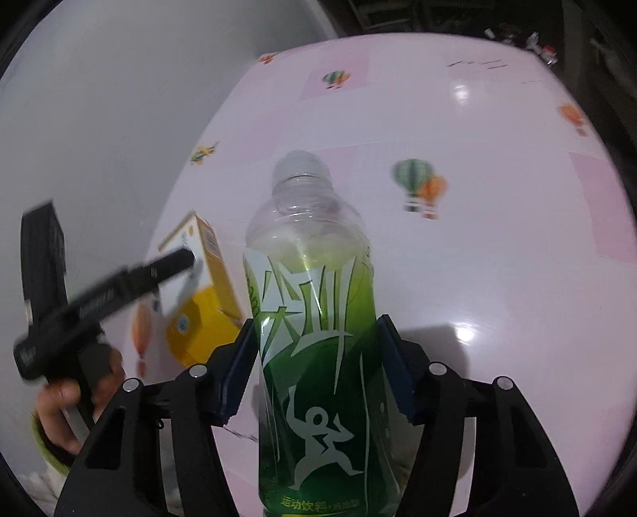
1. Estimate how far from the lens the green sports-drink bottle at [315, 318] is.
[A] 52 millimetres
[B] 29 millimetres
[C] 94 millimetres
[C] 94 millimetres
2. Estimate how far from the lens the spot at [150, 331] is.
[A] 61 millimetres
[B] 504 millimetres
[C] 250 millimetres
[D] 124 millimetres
[C] 250 millimetres
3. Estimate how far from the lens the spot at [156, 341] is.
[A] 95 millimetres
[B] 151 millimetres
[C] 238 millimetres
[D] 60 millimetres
[C] 238 millimetres
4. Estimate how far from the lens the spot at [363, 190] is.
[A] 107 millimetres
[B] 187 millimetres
[B] 187 millimetres
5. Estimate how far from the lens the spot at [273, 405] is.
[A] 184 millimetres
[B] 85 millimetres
[B] 85 millimetres
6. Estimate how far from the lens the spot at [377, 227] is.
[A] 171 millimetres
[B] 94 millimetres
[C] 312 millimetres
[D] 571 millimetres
[A] 171 millimetres
